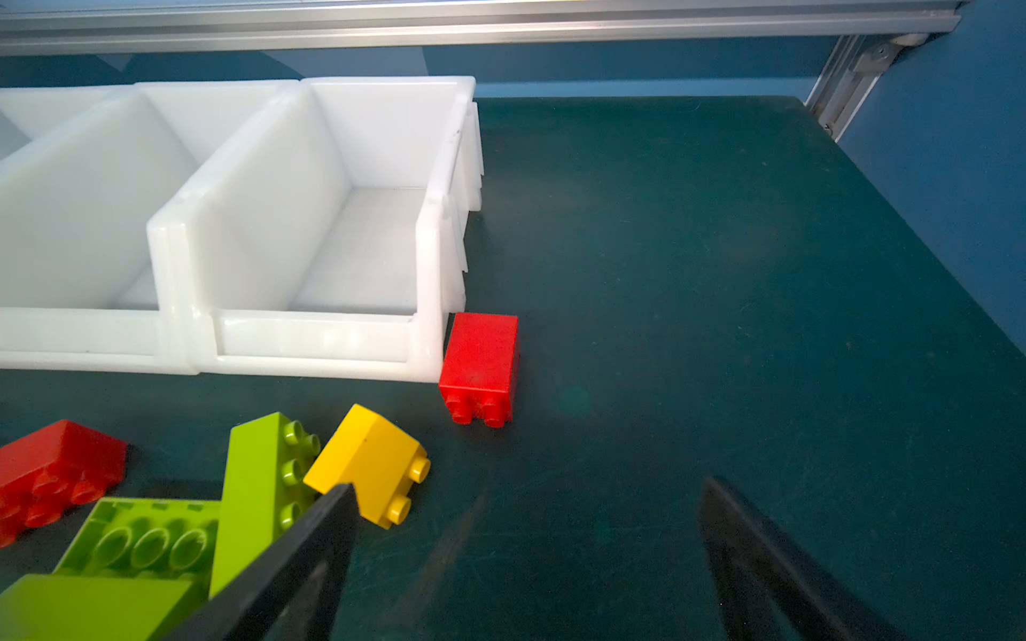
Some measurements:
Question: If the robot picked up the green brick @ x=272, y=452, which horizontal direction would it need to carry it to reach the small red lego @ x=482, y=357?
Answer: Right.

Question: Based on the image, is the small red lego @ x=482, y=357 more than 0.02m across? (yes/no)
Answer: Yes.

